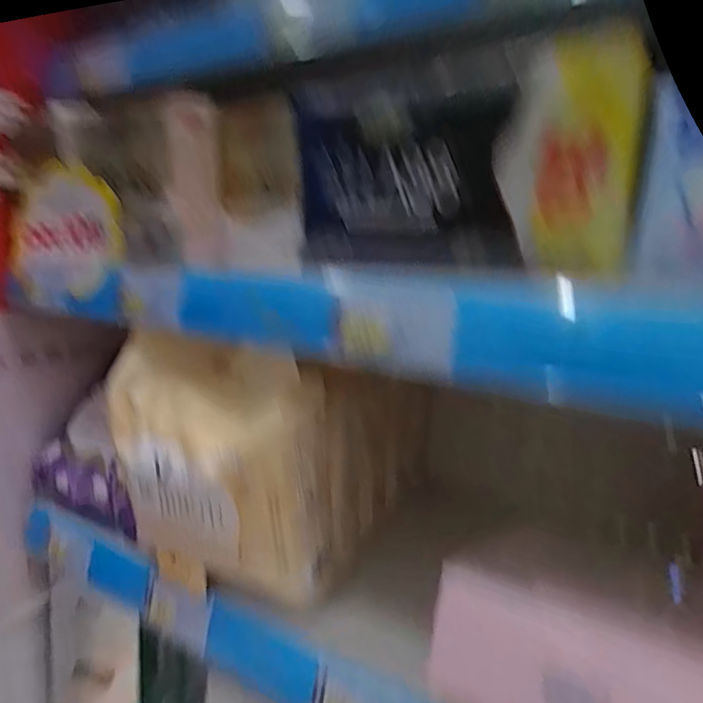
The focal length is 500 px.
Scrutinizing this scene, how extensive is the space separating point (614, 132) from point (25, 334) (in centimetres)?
50.1

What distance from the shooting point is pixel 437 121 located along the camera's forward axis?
0.224 metres

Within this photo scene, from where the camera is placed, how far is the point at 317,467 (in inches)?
12.59

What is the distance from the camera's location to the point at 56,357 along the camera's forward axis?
50.3cm

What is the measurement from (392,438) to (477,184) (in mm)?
302

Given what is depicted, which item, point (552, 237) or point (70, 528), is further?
point (70, 528)

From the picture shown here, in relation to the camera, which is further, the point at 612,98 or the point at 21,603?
the point at 21,603

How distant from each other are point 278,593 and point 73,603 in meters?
0.280

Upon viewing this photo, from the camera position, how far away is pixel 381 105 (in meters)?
0.239

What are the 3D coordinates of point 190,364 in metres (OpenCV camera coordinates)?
(-0.105, 0.009, 0.326)

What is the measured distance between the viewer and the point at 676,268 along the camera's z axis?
186 mm

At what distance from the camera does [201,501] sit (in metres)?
0.299

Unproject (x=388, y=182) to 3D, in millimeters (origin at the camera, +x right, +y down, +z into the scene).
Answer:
(18, -82, 242)

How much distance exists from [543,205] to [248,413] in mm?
190

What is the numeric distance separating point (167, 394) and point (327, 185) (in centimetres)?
17.1

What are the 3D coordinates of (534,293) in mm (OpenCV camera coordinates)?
(78, -24, 212)

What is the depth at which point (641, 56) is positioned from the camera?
0.190 meters

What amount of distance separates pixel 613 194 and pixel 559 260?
32 mm

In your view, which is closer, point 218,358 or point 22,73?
point 218,358

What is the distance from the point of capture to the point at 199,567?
0.342m

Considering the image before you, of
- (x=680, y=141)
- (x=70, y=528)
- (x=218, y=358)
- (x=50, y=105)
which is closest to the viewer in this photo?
(x=680, y=141)

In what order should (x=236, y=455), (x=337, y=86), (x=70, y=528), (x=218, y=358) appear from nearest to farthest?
(x=337, y=86) < (x=236, y=455) < (x=218, y=358) < (x=70, y=528)

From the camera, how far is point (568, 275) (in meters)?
0.206
